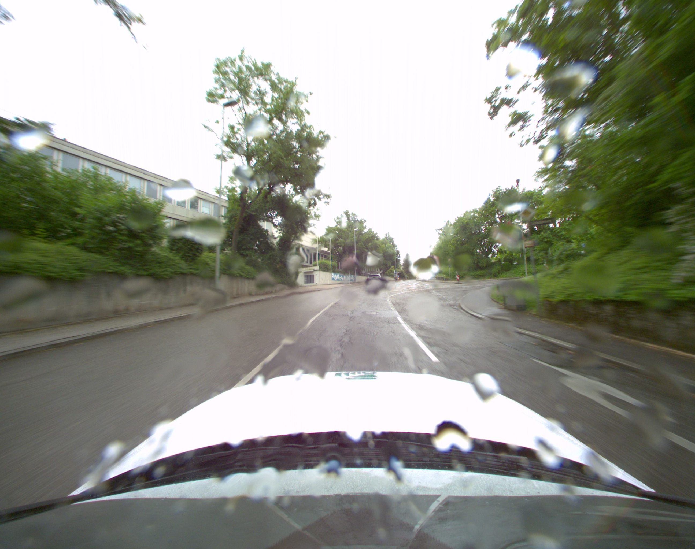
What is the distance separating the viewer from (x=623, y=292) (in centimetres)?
587

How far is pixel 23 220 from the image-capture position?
41.9 ft

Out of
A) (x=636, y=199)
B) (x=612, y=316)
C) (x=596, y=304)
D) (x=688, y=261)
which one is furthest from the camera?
(x=636, y=199)

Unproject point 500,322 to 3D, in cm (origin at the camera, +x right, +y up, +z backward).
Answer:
(479, -156, -839)

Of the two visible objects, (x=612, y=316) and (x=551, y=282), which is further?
(x=551, y=282)

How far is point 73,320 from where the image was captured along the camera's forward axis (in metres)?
7.74

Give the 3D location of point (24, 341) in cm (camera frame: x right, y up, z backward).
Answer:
(-692, -144, -549)

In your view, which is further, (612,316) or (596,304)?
(596,304)

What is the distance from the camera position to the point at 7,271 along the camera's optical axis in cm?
627

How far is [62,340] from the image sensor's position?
561 cm

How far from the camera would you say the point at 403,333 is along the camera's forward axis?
703 centimetres

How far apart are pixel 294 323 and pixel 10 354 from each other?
5625 mm

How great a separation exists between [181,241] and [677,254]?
17.5 m

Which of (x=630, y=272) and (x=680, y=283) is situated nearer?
(x=680, y=283)

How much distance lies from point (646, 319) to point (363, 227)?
53960mm

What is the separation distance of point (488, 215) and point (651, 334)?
131 feet

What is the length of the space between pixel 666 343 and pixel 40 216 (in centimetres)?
2376

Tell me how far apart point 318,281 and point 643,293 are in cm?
4183

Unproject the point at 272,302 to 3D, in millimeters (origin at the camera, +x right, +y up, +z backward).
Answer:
(-4589, -1665, -14834)

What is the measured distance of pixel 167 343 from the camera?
5796mm

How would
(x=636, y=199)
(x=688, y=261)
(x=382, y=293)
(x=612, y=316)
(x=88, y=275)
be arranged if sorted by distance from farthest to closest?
1. (x=382, y=293)
2. (x=636, y=199)
3. (x=88, y=275)
4. (x=612, y=316)
5. (x=688, y=261)

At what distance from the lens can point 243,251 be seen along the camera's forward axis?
881 inches

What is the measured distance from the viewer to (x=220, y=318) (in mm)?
9253
